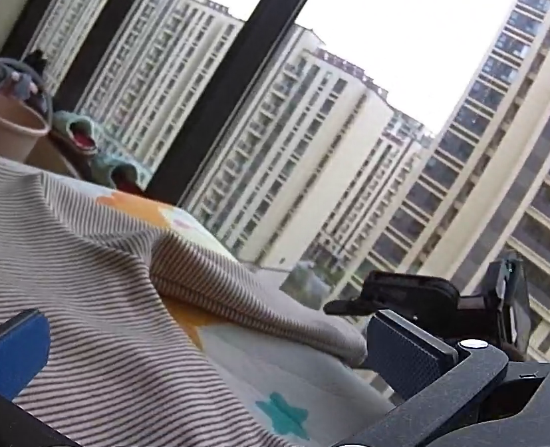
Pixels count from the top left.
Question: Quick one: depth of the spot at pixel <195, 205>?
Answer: about 130.2cm

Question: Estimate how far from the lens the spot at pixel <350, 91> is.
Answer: about 115.4cm

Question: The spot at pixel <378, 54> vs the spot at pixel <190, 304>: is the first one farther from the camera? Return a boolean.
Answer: true

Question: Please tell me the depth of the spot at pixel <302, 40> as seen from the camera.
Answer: about 120.7cm

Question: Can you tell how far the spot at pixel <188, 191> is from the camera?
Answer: about 129.9cm

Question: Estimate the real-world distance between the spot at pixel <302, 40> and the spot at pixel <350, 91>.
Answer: about 19.3cm

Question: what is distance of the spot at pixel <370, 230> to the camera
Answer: about 113.4cm

